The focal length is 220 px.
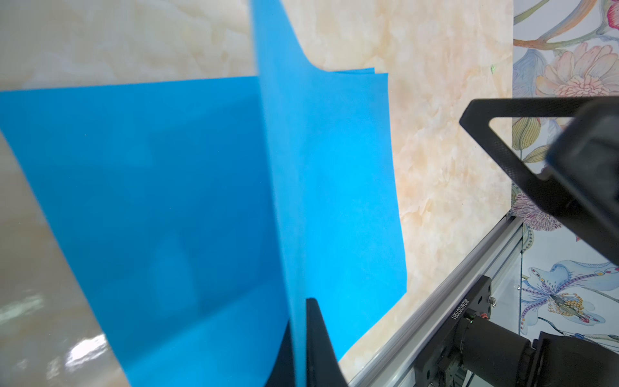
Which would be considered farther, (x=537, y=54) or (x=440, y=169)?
(x=537, y=54)

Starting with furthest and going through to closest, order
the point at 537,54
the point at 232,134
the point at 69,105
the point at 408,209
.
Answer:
1. the point at 537,54
2. the point at 408,209
3. the point at 232,134
4. the point at 69,105

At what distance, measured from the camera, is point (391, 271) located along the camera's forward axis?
201 millimetres

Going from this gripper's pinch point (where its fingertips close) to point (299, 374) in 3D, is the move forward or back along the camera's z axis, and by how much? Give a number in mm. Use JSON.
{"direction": "back", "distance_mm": 36}

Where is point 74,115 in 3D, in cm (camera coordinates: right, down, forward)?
(-8.7, -2.6, 8.0)

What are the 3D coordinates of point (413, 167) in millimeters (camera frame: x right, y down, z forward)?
(103, -19, 210)

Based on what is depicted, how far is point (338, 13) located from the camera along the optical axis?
0.15 m

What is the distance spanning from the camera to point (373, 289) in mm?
187

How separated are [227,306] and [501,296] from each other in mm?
508

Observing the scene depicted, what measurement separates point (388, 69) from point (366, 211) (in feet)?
0.36

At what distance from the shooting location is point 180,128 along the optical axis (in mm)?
99

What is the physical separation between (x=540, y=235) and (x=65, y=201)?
679 millimetres

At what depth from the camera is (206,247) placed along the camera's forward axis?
4.31 inches

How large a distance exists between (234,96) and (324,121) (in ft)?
0.19

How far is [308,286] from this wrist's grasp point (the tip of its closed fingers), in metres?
0.05

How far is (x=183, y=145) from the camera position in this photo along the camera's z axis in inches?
3.96

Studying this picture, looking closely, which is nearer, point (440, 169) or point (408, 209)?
point (408, 209)

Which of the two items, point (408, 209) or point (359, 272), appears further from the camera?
point (408, 209)

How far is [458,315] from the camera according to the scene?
28.1 centimetres

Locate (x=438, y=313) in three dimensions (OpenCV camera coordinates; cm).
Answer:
(16.2, 14.4, 26.6)

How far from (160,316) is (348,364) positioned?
5.92 inches

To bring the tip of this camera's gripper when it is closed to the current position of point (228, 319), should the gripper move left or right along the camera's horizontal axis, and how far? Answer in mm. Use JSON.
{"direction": "left", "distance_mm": 43}

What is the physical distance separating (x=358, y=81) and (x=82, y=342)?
196 mm

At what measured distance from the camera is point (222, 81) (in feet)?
0.35

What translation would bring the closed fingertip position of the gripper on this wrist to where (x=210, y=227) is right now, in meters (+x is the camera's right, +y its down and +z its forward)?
(-0.049, -0.032, 0.014)

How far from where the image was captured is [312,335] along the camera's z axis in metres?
0.07

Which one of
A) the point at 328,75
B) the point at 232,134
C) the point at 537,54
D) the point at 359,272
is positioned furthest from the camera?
the point at 537,54
